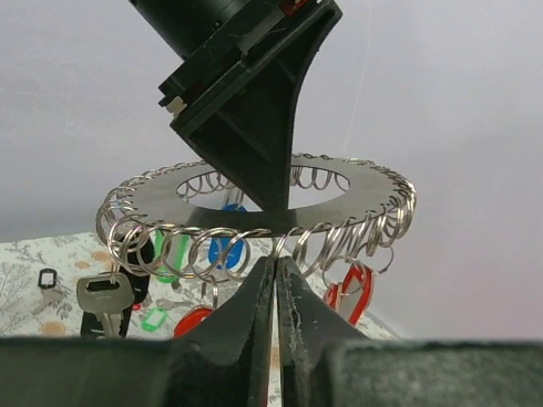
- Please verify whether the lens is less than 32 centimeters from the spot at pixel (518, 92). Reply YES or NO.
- NO
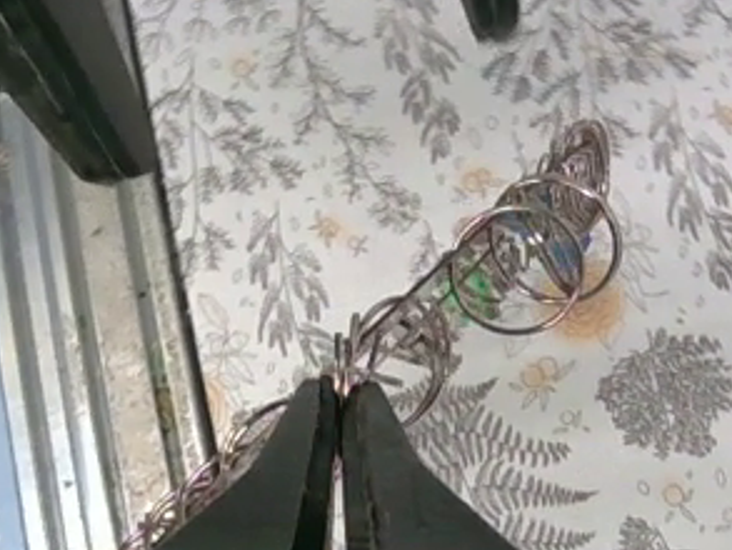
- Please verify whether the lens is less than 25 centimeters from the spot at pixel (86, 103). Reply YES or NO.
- YES
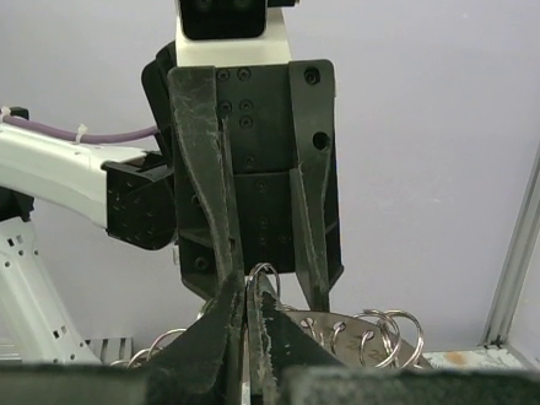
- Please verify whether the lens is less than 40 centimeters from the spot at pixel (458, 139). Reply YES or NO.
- NO
